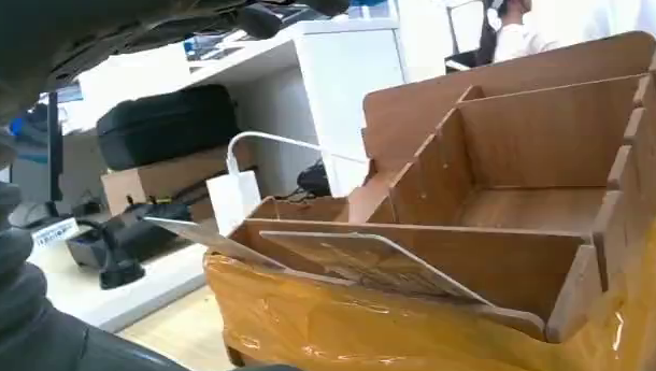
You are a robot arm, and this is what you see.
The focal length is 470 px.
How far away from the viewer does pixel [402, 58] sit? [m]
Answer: Roughly 0.637 m.
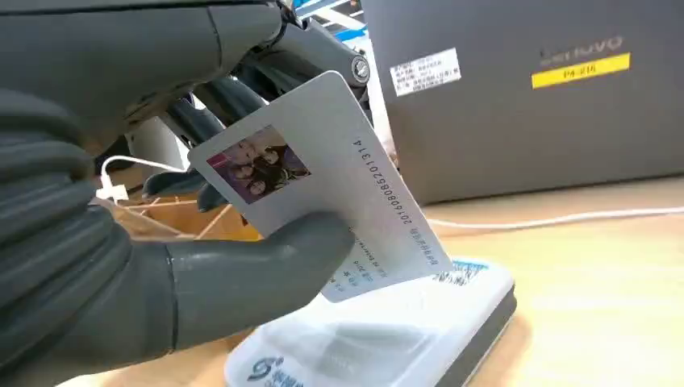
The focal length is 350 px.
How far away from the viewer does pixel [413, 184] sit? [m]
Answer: Roughly 0.405 m.
